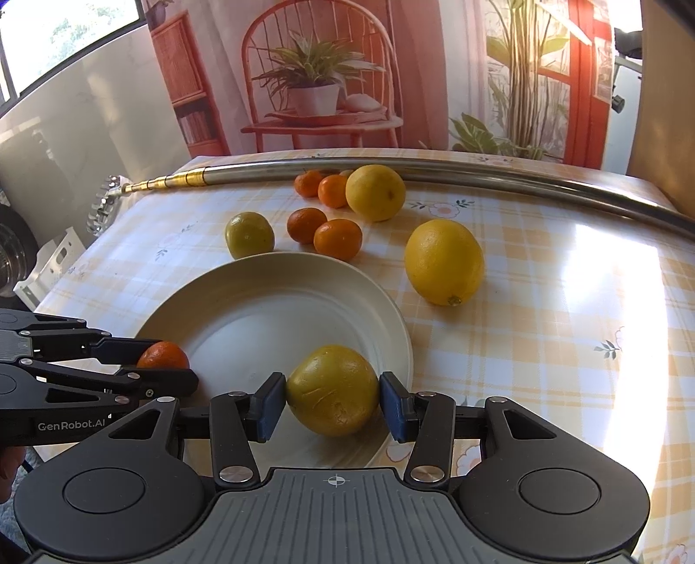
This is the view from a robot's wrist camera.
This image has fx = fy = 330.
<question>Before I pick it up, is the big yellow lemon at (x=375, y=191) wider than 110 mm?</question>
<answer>No.</answer>
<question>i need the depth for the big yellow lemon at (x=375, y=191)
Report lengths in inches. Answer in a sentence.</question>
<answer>The big yellow lemon at (x=375, y=191) sits 10.6 in from the camera.</answer>
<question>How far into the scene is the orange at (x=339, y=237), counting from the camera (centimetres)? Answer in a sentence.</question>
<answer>Looking through the camera, the orange at (x=339, y=237) is about 25.3 cm away.</answer>
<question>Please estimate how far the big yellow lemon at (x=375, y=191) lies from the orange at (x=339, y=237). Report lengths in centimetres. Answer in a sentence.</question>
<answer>Going straight from the big yellow lemon at (x=375, y=191) to the orange at (x=339, y=237) covers 5.9 cm.</answer>
